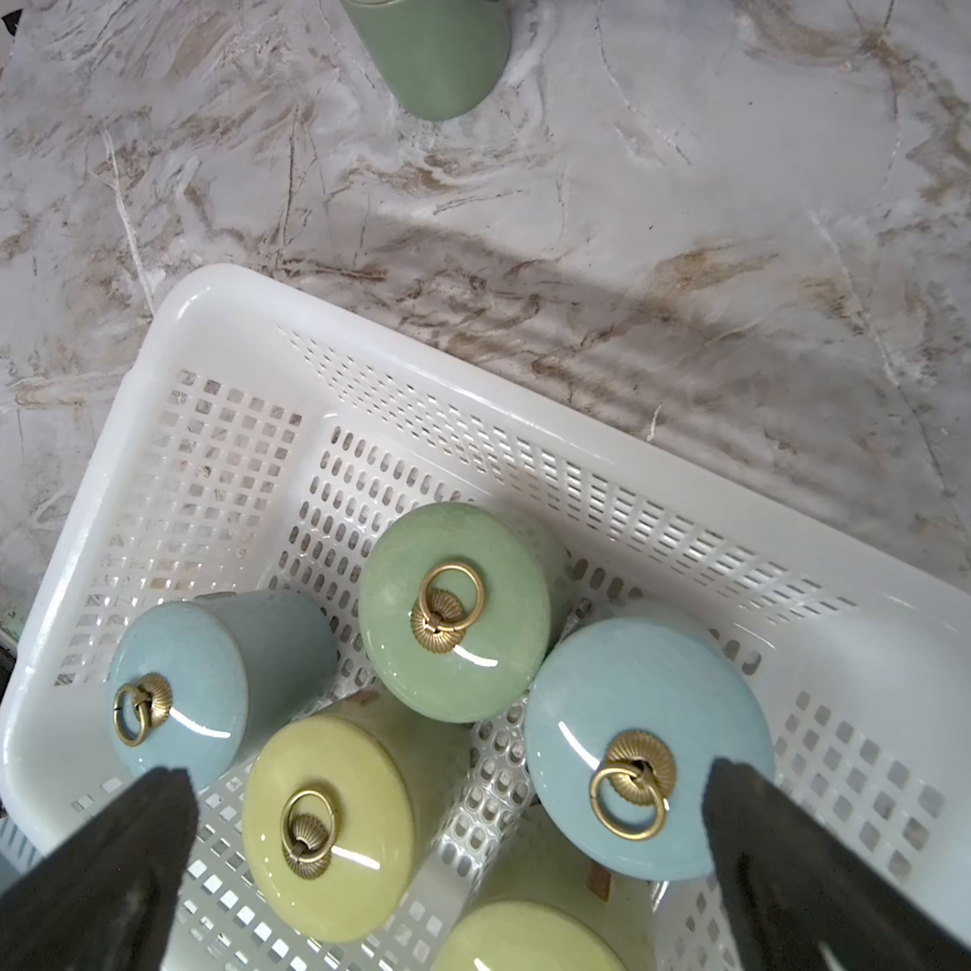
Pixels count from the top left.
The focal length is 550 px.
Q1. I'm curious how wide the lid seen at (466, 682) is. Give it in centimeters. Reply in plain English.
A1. About 7.5 centimetres, judging by the image.

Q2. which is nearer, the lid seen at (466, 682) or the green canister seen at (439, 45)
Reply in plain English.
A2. The lid is the nearer one.

